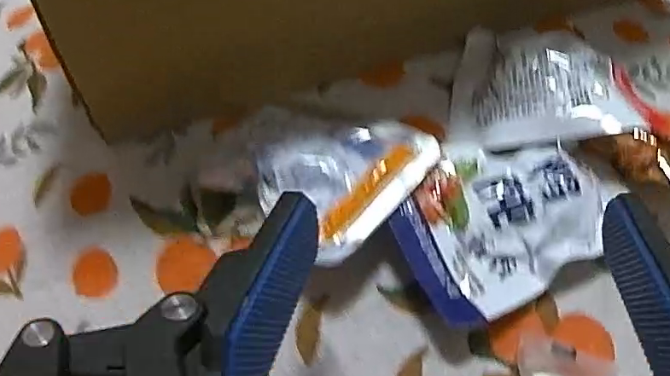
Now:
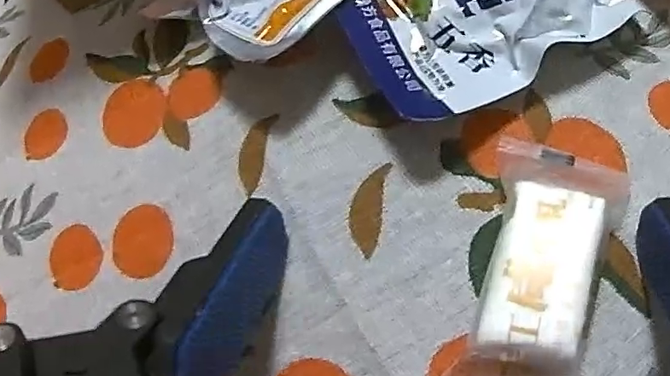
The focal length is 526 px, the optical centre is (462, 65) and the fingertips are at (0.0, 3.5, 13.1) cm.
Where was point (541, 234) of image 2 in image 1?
out of view
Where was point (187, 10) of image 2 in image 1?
[238, 181]
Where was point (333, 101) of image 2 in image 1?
[377, 288]
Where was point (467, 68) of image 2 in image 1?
[495, 275]
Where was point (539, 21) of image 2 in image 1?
[556, 235]
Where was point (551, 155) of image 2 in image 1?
[559, 349]
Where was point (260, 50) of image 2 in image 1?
[323, 254]
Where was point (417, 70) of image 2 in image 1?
[455, 275]
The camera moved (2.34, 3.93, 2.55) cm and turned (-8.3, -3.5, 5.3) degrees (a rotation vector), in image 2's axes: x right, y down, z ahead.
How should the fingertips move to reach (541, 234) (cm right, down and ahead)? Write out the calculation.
Match in image 1: out of view, so can't triangulate
Depth ≈ 10.0 cm
Right of the camera ≈ 1.6 cm
Down from the camera ≈ 3.4 cm
Offset = (right, down, depth) - fingertips = (1.6, 3.4, 10.0) - (0.0, 3.5, 13.1) = (1.6, -0.1, -3.1) cm
Between the fingers? maybe
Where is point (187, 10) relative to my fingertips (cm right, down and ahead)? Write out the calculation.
Match in image 1: (238, 181)
Lens distortion: too large to triangulate
Depth ≈ 15.1 cm
Right of the camera ≈ -8.8 cm
Down from the camera ≈ -1.7 cm
Offset = (right, down, depth) - fingertips = (-8.8, -1.7, 15.1) - (0.0, 3.5, 13.1) = (-8.8, -5.2, 2.0) cm
Between the fingers? no
